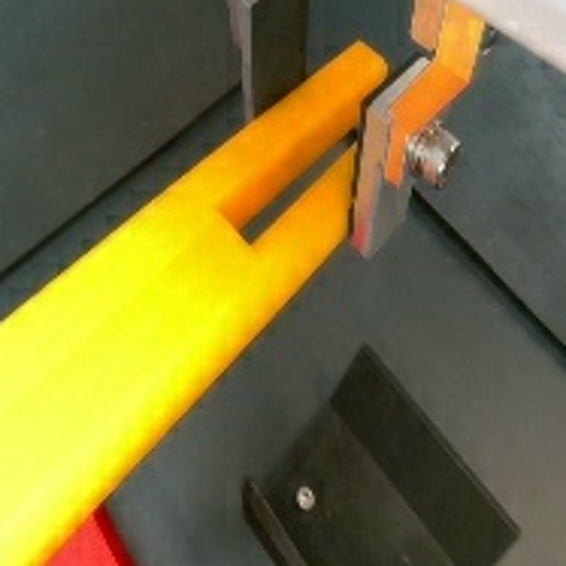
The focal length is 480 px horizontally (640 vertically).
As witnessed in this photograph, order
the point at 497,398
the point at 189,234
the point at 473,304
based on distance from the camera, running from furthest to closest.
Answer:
the point at 473,304 > the point at 497,398 > the point at 189,234

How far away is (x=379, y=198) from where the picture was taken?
12.0cm

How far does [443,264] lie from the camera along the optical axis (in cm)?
37.1

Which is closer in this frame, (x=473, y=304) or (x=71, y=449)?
(x=71, y=449)

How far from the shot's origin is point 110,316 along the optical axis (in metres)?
0.106

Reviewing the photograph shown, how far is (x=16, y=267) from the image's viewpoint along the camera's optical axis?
13.73 inches

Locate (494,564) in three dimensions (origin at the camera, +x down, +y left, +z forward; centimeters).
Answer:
(12.3, -12.3, 27.4)

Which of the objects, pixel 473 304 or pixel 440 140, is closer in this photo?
pixel 440 140

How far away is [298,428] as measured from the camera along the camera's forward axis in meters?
0.318

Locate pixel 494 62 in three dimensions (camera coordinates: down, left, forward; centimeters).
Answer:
(-12.5, -16.0, 35.0)

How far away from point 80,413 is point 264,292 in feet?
0.155

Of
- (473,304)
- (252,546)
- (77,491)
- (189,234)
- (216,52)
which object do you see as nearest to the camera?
(77,491)

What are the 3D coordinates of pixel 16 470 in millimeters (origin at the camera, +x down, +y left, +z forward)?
(26, 49, 87)

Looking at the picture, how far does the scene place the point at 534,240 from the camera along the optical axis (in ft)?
1.134

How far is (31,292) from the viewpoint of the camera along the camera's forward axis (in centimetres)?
34.3

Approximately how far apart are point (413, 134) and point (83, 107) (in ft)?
1.017

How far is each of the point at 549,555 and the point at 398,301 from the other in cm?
15.6

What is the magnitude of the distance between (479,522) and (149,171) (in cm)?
30.4

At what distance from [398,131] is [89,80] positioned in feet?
1.014

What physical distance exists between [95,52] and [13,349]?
296 millimetres

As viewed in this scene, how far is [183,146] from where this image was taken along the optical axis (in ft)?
1.306

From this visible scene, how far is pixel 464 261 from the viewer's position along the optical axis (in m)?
0.373

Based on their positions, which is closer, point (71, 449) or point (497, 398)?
point (71, 449)
